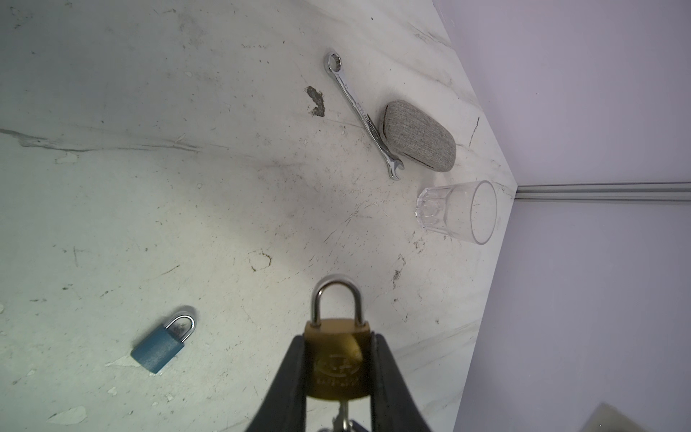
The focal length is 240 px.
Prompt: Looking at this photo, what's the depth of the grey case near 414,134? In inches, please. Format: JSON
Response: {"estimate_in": 12.5}

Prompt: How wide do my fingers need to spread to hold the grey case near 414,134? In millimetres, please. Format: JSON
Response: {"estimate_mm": 59}

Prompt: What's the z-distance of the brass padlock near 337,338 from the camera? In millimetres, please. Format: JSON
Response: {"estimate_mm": 88}

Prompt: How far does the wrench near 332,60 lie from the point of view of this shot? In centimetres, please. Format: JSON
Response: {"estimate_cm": 27.5}

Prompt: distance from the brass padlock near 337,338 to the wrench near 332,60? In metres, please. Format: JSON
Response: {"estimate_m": 0.276}

